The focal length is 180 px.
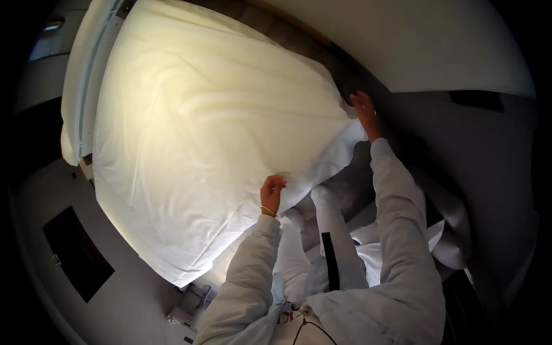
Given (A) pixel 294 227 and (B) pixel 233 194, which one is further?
(A) pixel 294 227

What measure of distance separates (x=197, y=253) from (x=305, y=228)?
89.9 centimetres

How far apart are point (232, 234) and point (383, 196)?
619 mm

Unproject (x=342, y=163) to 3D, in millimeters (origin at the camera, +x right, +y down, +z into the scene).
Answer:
(329, -30, 849)

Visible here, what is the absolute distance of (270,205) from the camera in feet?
1.582

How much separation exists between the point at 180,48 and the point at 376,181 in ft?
2.530

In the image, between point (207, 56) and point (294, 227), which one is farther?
point (294, 227)

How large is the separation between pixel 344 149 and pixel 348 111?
311mm

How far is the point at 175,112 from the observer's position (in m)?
0.562

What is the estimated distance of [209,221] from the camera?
0.711m

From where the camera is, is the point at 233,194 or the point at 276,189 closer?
the point at 276,189

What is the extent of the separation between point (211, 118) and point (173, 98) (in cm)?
20.7

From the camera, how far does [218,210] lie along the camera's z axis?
0.678 meters

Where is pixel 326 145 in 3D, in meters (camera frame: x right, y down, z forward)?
(0.153, -0.072, 0.523)

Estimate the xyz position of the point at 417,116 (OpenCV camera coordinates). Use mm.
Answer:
(848, -319, 773)

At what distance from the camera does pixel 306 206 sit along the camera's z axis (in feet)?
4.169

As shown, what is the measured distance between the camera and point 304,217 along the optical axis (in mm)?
1350

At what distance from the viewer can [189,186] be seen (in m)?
0.660

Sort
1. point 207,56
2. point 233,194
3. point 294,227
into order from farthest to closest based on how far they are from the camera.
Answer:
point 294,227 > point 233,194 > point 207,56

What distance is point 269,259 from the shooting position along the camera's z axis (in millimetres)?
403

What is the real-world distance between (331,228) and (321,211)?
125 millimetres

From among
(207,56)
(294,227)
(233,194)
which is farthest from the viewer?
(294,227)

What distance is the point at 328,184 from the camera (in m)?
0.965
